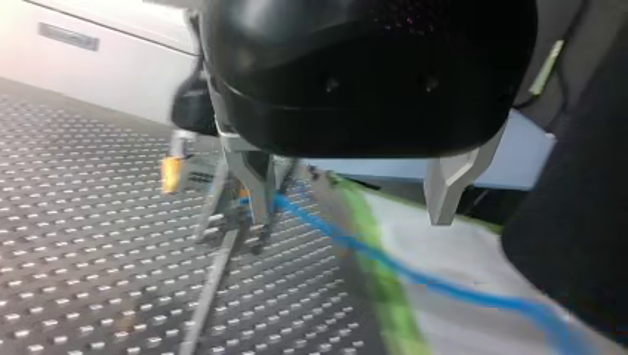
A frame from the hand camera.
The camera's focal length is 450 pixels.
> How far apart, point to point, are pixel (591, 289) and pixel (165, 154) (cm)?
around 57.9 centimeters
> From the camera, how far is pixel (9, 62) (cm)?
around 97.7 centimeters
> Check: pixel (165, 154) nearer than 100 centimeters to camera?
yes
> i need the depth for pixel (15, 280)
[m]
around 0.284 meters
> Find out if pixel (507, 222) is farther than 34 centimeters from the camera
yes
